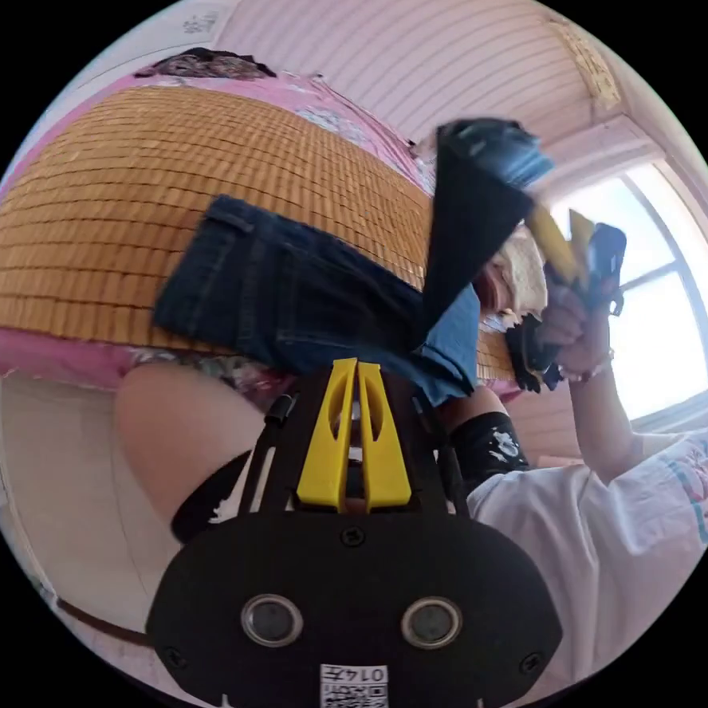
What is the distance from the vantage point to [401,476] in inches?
2.52

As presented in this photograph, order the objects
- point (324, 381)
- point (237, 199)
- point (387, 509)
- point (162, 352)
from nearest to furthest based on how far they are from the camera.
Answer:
point (387, 509), point (324, 381), point (162, 352), point (237, 199)

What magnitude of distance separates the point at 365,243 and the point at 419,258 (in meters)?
0.19

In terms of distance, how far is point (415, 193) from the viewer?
709 millimetres

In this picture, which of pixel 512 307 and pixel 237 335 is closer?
pixel 237 335

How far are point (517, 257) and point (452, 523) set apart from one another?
0.87 meters

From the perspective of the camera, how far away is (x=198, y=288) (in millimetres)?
190

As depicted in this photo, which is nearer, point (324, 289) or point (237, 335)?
point (237, 335)

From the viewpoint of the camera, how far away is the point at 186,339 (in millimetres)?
185

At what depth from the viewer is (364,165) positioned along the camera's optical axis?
53.8cm

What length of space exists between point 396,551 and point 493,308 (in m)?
0.78

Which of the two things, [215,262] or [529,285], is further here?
[529,285]

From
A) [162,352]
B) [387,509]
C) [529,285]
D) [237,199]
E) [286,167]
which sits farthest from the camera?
[529,285]

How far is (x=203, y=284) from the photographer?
194mm

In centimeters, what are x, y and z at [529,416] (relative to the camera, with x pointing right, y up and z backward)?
(131.1, -46.2, -133.6)

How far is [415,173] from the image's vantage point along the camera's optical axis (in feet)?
2.76

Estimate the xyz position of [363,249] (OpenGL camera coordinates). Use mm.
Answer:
(16, 189, -384)

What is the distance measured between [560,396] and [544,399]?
12.2 centimetres

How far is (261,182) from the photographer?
0.29m

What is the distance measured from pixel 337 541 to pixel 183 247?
29.4cm

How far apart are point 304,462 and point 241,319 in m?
0.19

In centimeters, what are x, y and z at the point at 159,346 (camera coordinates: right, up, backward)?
(-18.5, 0.9, -16.7)

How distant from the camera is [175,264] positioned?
18.7 cm
